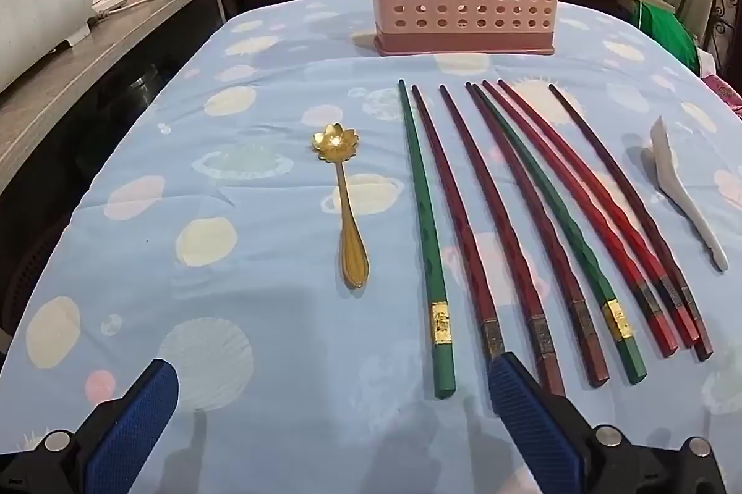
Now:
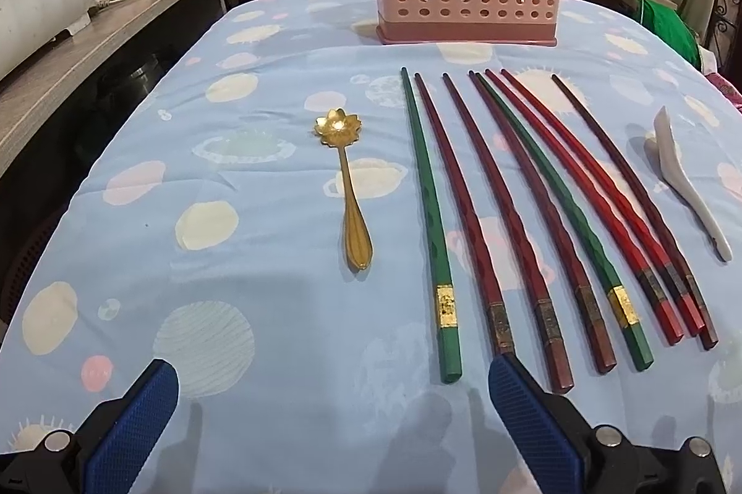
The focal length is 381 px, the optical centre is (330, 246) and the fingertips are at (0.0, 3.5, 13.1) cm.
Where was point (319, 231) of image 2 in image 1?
[316, 248]
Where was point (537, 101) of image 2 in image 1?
[533, 112]
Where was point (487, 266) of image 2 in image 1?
[482, 282]
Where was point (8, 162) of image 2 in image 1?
[10, 176]
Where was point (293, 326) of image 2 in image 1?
[291, 342]
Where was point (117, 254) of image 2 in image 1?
[119, 269]
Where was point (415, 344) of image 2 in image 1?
[410, 360]
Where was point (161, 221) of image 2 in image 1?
[162, 237]
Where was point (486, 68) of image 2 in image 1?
[483, 79]
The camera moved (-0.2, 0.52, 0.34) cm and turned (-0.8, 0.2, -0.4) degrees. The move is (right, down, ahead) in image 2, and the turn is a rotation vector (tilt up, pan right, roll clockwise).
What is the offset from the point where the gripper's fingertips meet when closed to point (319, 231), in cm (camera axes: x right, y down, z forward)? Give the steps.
Same point in image 1: (316, 248)
Lens distortion: too large to triangulate
Depth by eye ≈ 18.3 cm
Right of the camera = (x − centre x) × depth ÷ focal length = (319 − 330) × 18.3 ÷ 381 = -0.5 cm
Down from the camera = (y − centre y) × depth ÷ focal length = (231 − 246) × 18.3 ÷ 381 = -0.7 cm
Offset = (right, down, depth) − fingertips = (-0.5, -0.7, 18.3) − (0.0, 3.5, 13.1) = (-0.5, -4.2, 5.2) cm
Is that point where the fingertips would close? no
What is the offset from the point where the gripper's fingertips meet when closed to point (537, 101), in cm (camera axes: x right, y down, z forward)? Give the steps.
Same point in image 1: (533, 112)
Lens distortion: too large to triangulate
Depth by eye ≈ 23.0 cm
Right of the camera ≈ 14.9 cm
Down from the camera ≈ -10.4 cm
Offset = (right, down, depth) − fingertips = (14.9, -10.4, 23.0) − (0.0, 3.5, 13.1) = (14.9, -13.9, 9.9) cm
Is that point where the fingertips would close? no
